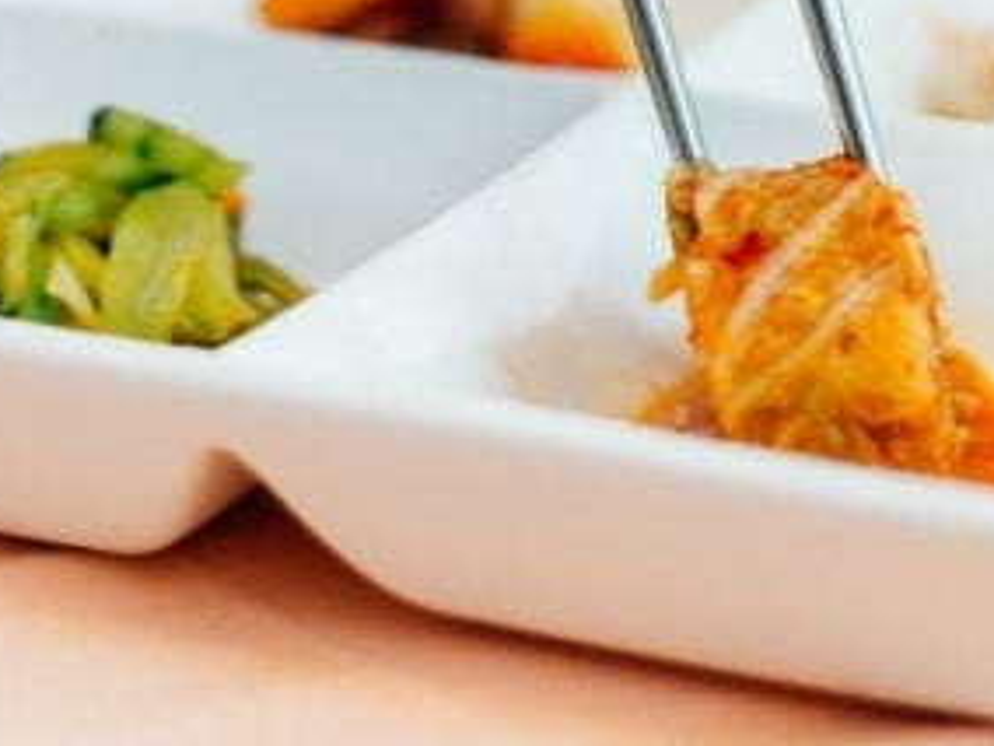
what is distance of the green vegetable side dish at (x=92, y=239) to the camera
622 millimeters.
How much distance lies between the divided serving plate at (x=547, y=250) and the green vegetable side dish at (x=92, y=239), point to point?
53 millimeters.
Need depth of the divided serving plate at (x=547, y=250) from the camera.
623 millimeters.
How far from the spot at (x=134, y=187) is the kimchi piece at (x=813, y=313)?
99 millimeters.
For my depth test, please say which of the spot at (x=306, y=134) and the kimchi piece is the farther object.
The spot at (x=306, y=134).
